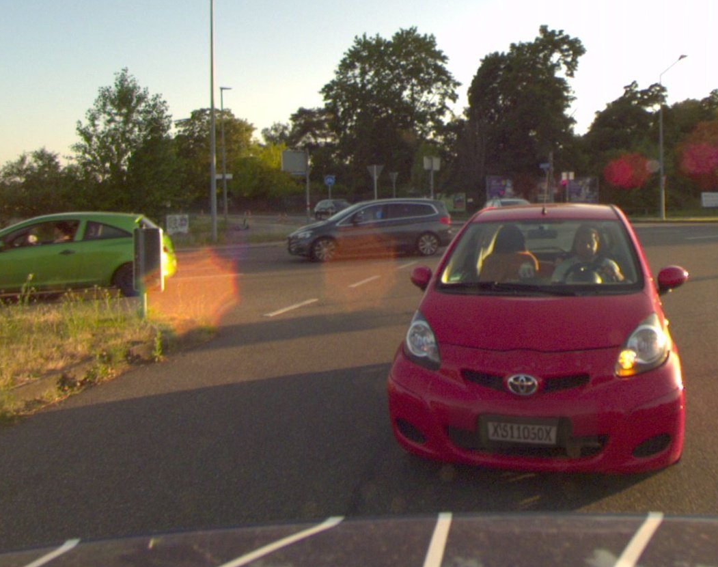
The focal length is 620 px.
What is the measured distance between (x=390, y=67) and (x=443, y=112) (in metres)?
11.0

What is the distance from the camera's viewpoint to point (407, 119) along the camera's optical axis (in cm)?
7040

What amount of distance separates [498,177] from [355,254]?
36.1 m

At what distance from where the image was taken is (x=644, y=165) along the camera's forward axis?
177ft

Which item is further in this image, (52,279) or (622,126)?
(622,126)

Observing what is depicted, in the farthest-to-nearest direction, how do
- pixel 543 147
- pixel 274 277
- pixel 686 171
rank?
pixel 686 171 > pixel 543 147 > pixel 274 277

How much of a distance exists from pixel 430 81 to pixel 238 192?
28.4m

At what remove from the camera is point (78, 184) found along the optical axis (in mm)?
29370

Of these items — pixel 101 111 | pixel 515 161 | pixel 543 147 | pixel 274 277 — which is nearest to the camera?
pixel 274 277

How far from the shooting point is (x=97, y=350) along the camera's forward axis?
22.9 feet

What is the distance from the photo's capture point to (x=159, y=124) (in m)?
30.3

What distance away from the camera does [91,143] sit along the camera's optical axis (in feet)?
95.7

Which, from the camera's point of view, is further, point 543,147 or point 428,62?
point 428,62

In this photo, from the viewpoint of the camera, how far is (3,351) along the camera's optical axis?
22.8ft

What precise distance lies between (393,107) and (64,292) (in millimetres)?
54536

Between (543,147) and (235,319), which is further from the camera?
(543,147)

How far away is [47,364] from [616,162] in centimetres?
5341

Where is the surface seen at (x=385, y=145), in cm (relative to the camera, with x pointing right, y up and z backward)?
(350, 1611, -7120)

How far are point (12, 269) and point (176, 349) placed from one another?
16.4 ft

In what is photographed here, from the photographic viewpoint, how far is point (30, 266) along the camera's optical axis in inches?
425

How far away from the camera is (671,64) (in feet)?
115

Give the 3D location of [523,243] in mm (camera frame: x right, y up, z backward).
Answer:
(1194, 281, -4308)

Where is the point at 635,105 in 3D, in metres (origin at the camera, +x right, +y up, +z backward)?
(30.87, 19.47, -63.53)
